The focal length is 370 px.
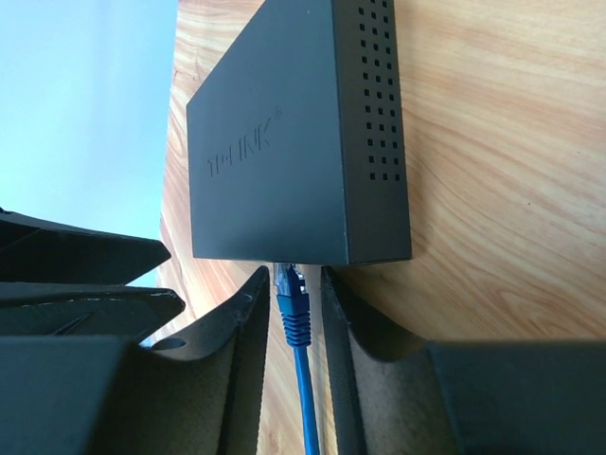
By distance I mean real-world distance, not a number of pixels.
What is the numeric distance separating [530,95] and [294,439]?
17.5 cm

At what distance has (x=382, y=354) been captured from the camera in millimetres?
66

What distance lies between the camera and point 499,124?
0.09 m

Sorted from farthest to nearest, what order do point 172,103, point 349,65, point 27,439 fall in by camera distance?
1. point 172,103
2. point 349,65
3. point 27,439

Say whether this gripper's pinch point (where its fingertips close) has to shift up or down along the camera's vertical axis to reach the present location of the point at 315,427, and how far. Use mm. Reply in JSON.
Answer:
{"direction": "down", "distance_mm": 64}

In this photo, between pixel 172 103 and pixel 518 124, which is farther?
pixel 172 103

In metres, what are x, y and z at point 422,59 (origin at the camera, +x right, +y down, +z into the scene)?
(0.036, -0.049, 0.107)

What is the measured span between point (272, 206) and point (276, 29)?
0.06 metres

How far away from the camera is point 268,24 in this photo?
0.436ft

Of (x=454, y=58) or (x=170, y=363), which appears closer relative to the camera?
(x=170, y=363)

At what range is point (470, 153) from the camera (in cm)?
9.5

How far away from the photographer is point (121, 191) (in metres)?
0.46

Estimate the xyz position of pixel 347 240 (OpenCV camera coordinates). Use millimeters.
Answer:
(13, 4, 100)

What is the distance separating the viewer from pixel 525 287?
0.275 feet

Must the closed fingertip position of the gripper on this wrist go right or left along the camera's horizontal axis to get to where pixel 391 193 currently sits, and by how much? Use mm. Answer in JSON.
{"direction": "right", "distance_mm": 28}

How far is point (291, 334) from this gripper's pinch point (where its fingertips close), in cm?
2.4

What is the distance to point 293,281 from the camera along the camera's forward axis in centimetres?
15.0

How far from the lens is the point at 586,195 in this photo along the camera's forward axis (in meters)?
0.07

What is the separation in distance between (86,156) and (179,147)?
0.14 meters

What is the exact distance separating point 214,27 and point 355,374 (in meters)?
0.27

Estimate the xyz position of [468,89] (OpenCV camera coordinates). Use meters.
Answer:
(0.044, -0.035, 0.095)

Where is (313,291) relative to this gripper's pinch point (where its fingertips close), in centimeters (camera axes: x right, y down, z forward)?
(0.8, 0.8, 1.2)

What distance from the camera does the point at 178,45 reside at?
0.35 metres

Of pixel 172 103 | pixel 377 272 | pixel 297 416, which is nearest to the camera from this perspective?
pixel 377 272

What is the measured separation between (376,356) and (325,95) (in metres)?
0.07

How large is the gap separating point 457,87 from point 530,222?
0.132 ft

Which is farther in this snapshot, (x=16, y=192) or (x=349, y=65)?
(x=16, y=192)
